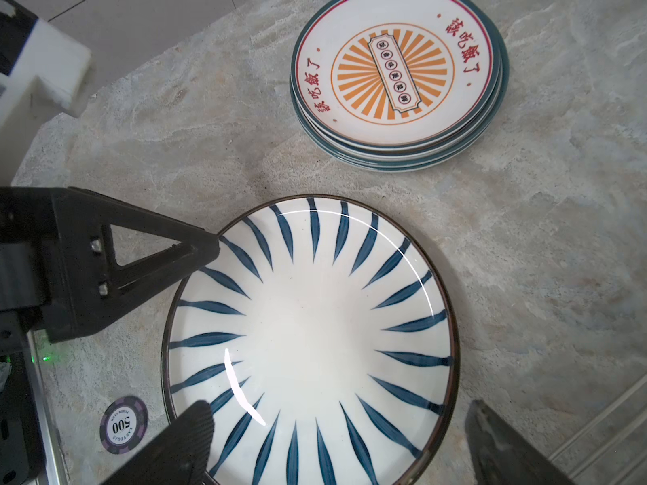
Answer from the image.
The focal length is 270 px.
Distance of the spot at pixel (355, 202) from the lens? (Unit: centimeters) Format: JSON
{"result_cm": 22.6}
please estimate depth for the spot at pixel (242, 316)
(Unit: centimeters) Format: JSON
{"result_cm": 22.1}
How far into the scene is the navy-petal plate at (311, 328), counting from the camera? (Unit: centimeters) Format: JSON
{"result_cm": 21.4}
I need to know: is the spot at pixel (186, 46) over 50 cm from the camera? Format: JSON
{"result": false}
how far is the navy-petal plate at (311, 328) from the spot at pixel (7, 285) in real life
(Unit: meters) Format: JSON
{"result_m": 0.163}
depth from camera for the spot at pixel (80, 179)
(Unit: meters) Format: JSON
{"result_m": 0.317}
